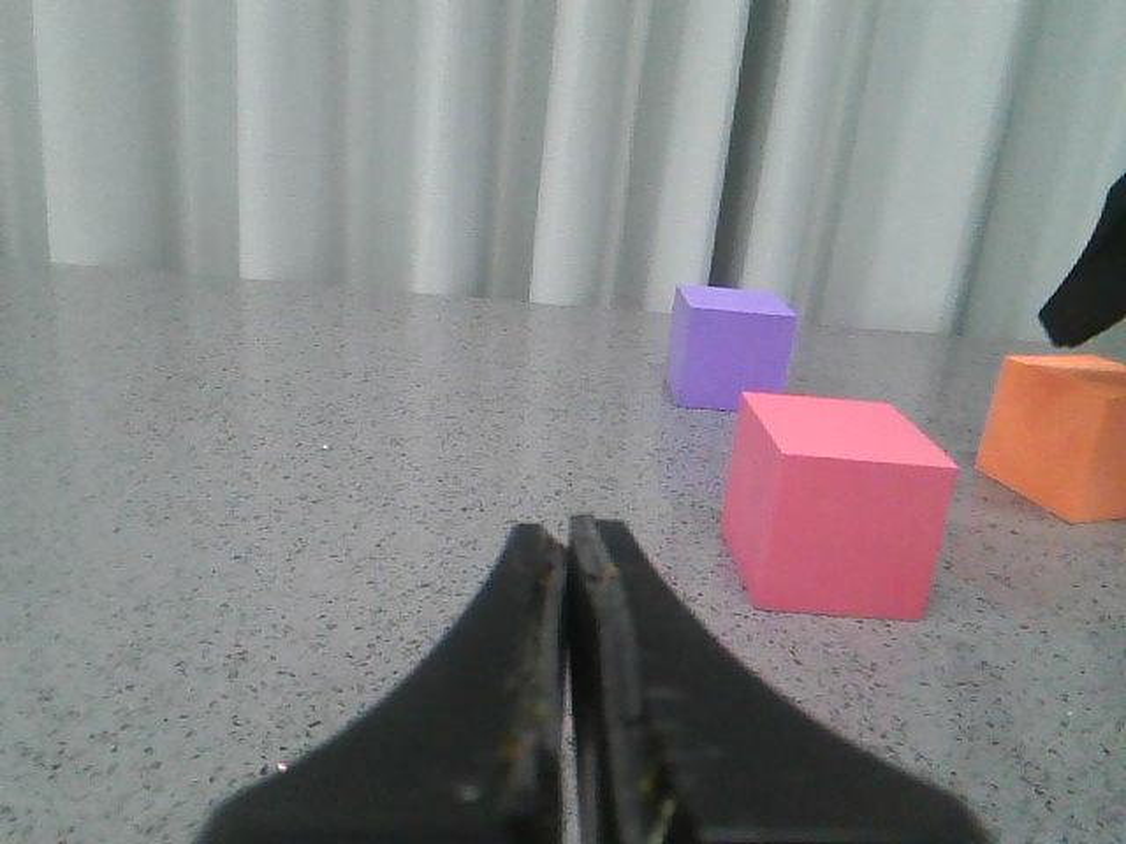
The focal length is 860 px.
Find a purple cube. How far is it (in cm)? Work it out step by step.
Position in the image: (732, 334)
Endpoints: (671, 344), (790, 354)
Size in pixels = √((790 - 671)² + (354 - 344)²) = 119 px
Real size ≈ 6.8 cm
Distance from the camera = focal length · real size / size in pixels = 860 · 6.8 / 119 = 49.1 cm
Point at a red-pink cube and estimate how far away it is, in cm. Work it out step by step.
Position in the image: (838, 496)
Endpoints: (725, 496), (944, 518)
Size in pixels = √((944 - 725)² + (518 - 496)²) = 220 px
Real size ≈ 8.1 cm
Distance from the camera = focal length · real size / size in pixels = 860 · 8.1 / 220 = 31.7 cm
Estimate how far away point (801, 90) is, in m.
0.67
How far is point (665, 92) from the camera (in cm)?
68.2
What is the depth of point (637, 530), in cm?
35.2
